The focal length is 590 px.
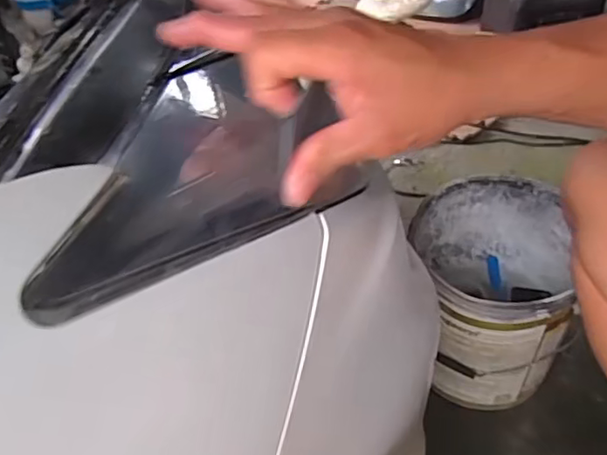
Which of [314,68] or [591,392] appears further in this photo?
[591,392]

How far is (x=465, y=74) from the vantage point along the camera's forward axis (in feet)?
1.047

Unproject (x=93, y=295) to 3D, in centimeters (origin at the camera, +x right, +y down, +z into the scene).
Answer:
(-8.2, 2.7, 22.6)

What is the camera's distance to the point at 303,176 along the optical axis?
319 millimetres

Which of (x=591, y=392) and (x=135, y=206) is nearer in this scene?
(x=135, y=206)

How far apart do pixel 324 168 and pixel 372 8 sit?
1.607 meters

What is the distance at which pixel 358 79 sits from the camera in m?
0.303

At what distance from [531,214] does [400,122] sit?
0.860 meters

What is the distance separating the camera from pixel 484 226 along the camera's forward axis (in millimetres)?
1122

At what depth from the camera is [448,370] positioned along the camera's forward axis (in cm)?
99.4

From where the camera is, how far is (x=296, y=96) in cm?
31.3

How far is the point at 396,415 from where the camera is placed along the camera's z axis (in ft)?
1.611

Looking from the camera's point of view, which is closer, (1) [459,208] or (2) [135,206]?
(2) [135,206]

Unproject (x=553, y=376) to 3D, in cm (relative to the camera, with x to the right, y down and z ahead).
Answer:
(46.4, 27.8, 111.3)

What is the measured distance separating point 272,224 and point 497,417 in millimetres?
907

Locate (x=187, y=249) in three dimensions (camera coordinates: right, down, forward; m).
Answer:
(-0.053, 0.010, 0.268)

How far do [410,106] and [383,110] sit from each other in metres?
0.016

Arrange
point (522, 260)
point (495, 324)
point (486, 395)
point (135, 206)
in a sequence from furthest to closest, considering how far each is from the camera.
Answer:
1. point (522, 260)
2. point (486, 395)
3. point (495, 324)
4. point (135, 206)

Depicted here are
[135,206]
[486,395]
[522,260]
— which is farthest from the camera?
[522,260]

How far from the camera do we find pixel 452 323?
91.8cm

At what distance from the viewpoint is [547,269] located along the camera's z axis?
1.159 m

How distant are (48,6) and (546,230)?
2.970 feet
